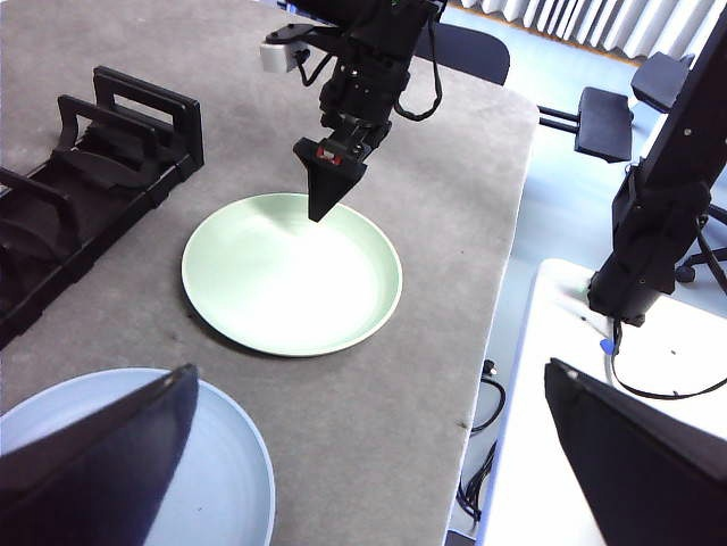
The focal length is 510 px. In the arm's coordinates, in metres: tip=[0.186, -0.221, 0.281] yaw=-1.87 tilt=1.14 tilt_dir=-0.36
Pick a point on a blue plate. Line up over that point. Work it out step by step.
Blue plate: pixel (216, 478)
Going straight down, the gripper lands: below the picture
Gap right in the picture ≈ -0.075 m
Gap up in the picture ≈ 0.086 m
Picture right, in the arm's axes = (cos(yaw), sin(yaw)) = (cos(-1.87), sin(-1.87)) = (-0.295, -0.956)
Picture up, in the arm's axes = (-sin(yaw), cos(yaw)) = (0.956, -0.295)
Move = gap right × picture right + gap up × picture up = -0.075 × (-0.295, -0.956) + 0.086 × (0.956, -0.295) = (0.104, 0.046) m
New position = tip + move = (0.186, -0.221) + (0.104, 0.046) = (0.290, -0.175) m
Distance to move = √(0.104² + 0.046²) = 0.114 m
Lined up before the move (within 0.02 m)? 0.114 ≥ 0.02, so no
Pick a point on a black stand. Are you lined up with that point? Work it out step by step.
Black stand: pixel (659, 228)
Going straight down, the gripper lands: below the picture
Gap right in the picture ≈ 0.276 m
Gap up in the picture ≈ 0.284 m
Picture right, in the arm's axes = (cos(yaw), sin(yaw)) = (cos(-1.87), sin(-1.87)) = (-0.295, -0.956)
Picture up, in the arm's axes = (-sin(yaw), cos(yaw)) = (0.956, -0.295)
Move = gap right × picture right + gap up × picture up = 0.276 × (-0.295, -0.956) + 0.284 × (0.956, -0.295) = (0.190, -0.348) m
New position = tip + move = (0.186, -0.221) + (0.190, -0.348) = (0.376, -0.569) m
Distance to move = √(0.190² + (-0.348)²) = 0.396 m
Lined up (within 0.02 m)? 0.396 ≥ 0.02, so no
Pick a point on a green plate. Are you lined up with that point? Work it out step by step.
Green plate: pixel (289, 273)
Going straight down, the gripper lands: below the picture
Gap right in the picture ≈ -0.047 m
Gap up in the picture ≈ 0.285 m
Picture right, in the arm's axes = (cos(yaw), sin(yaw)) = (cos(-1.87), sin(-1.87)) = (-0.295, -0.956)
Picture up, in the arm's axes = (-sin(yaw), cos(yaw)) = (0.956, -0.295)
Move = gap right × picture right + gap up × picture up = -0.047 × (-0.295, -0.956) + 0.285 × (0.956, -0.295) = (0.286, -0.039) m
New position = tip + move = (0.186, -0.221) + (0.286, -0.039) = (0.472, -0.260) m
Distance to move = √(0.286² + (-0.039)²) = 0.289 m
Lined up (within 0.02 m)? 0.289 ≥ 0.02, so no
